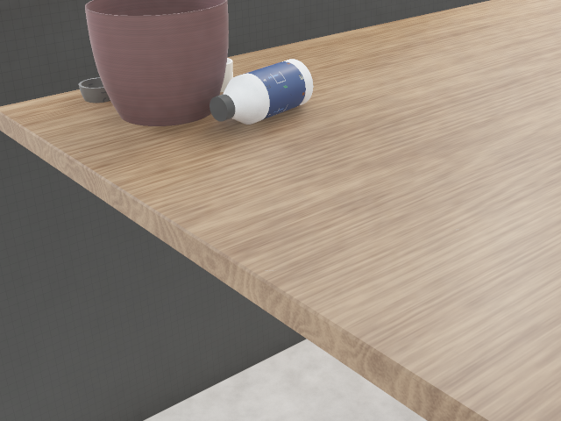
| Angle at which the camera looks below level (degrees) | 26 |
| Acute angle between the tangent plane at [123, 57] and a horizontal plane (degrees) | 85 |
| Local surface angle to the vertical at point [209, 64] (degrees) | 9 |
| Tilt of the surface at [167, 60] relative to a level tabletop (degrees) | 85 |
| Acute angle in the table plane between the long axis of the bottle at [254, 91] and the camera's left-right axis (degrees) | 49 |
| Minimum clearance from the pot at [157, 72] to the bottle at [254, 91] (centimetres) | 1.6 |
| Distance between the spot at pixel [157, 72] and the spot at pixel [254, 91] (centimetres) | 11.6 |
